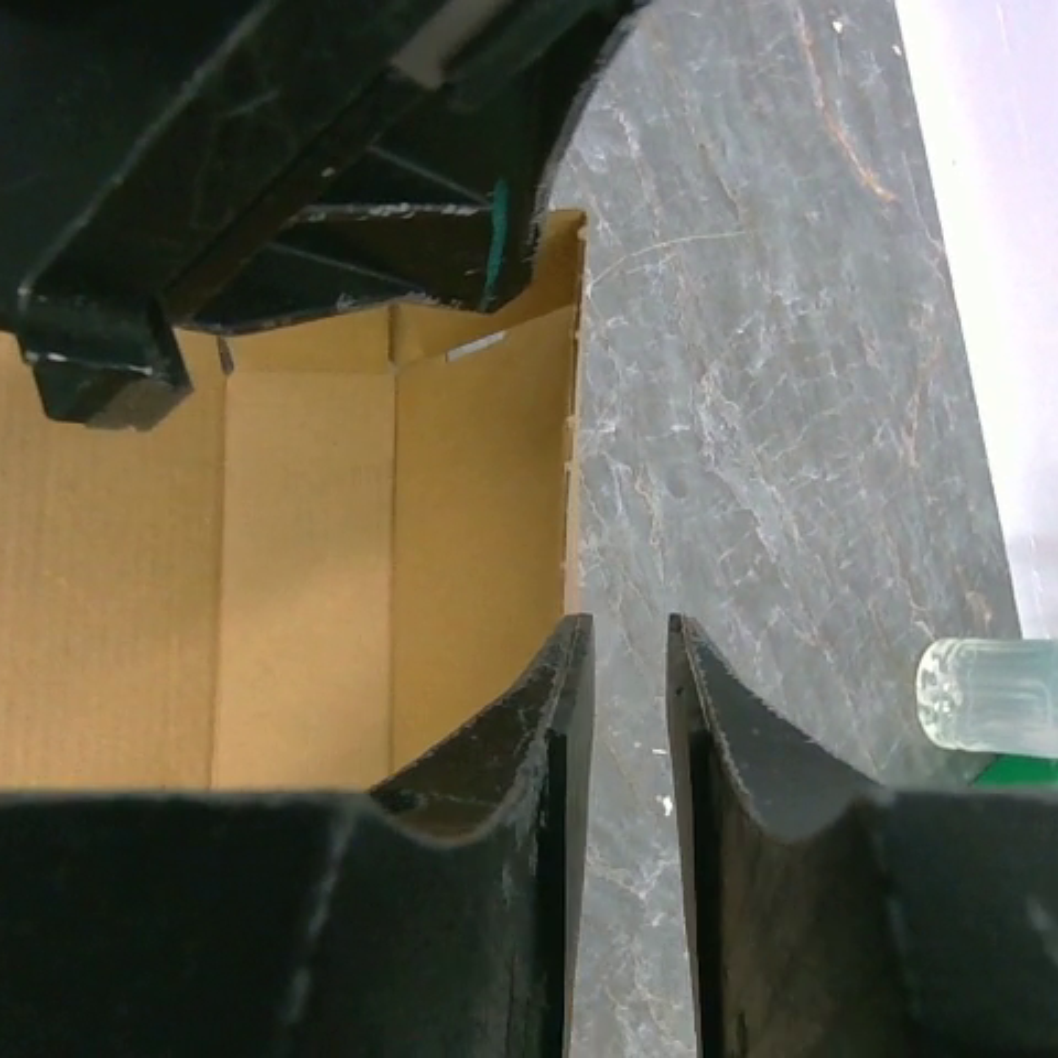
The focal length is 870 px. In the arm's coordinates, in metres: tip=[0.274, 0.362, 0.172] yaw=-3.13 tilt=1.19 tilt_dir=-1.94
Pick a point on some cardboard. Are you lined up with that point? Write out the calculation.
Cardboard: pixel (274, 589)
Where the gripper would land if it went straight down: (280, 651)
Error right in the image: about -0.003 m
Error up in the image: about 0.019 m
Image right, in the arm's axes = (cos(yaw), sin(yaw)) = (cos(-3.13), sin(-3.13)) = (-1.000, -0.012)
Image up, in the arm's axes = (-sin(yaw), cos(yaw)) = (0.012, -1.000)
Move = error right * image right + error up * image up = -0.003 * (-1.000, -0.012) + 0.019 * (0.012, -1.000) = (0.003, -0.019) m
Goal = tip + move = (0.274, 0.362) + (0.003, -0.019) = (0.277, 0.343) m
Length of the move = sqrt(0.003^2 + (-0.019)^2) = 0.019 m
Lined up (within 0.02 m)? 0.019 < 0.02, so yes
